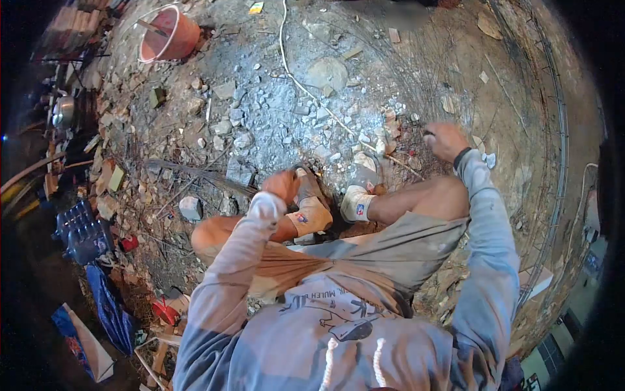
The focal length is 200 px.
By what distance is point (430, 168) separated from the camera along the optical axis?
0.646 meters

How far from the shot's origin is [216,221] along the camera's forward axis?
1.524 ft

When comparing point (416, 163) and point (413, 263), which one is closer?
point (413, 263)

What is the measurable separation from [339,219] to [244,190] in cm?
37.2

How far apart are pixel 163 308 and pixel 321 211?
1045 millimetres

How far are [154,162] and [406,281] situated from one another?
1.132 metres

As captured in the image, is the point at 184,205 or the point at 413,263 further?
the point at 184,205

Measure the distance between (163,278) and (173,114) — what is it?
3.327ft

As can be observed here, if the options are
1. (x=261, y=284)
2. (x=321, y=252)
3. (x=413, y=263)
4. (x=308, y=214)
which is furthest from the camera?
(x=321, y=252)

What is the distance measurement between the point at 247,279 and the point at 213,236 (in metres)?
0.156

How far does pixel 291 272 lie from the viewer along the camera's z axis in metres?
0.470

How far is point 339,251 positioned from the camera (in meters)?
0.666

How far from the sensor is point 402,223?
404 mm

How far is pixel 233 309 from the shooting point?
0.809 ft

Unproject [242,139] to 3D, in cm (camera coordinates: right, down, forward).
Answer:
(-23.7, -18.7, 69.5)

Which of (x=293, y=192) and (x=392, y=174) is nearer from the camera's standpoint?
(x=293, y=192)

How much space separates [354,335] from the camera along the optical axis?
18.5 centimetres

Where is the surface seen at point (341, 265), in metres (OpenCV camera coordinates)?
(0.081, 0.173, 0.441)

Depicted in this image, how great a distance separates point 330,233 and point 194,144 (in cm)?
67.8

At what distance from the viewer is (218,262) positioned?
0.319 metres

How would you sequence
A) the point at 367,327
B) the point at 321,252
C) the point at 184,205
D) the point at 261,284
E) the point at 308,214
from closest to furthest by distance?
the point at 367,327, the point at 261,284, the point at 308,214, the point at 321,252, the point at 184,205

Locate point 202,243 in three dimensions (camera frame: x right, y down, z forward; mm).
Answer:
(-247, 123, 414)

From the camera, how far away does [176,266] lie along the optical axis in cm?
91.9
